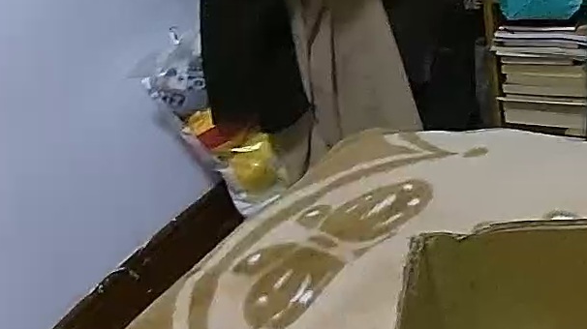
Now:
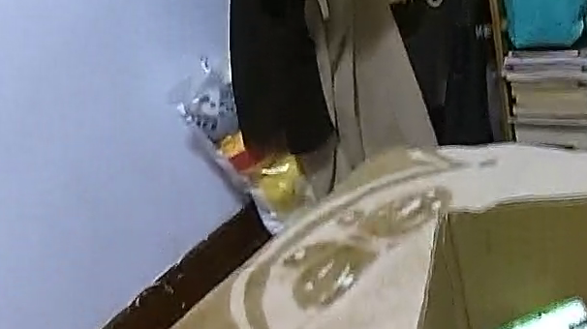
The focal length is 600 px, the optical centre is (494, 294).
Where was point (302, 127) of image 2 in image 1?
[275, 105]
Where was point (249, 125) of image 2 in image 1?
[218, 101]
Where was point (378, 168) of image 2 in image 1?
[351, 155]
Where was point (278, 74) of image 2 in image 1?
[250, 47]
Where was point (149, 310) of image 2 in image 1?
[113, 298]
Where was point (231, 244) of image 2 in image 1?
[201, 227]
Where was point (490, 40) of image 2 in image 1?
[480, 12]
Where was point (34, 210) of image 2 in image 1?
out of view
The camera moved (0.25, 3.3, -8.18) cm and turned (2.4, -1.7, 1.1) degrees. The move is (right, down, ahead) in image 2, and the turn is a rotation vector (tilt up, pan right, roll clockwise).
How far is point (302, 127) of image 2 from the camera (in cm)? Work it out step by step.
Same point in image 1: (275, 105)
Lens distortion: too large to triangulate
Depth: about 113.5 cm
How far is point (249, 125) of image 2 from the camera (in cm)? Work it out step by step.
Same point in image 1: (218, 101)
Lens distortion: too large to triangulate
Depth: about 110.2 cm
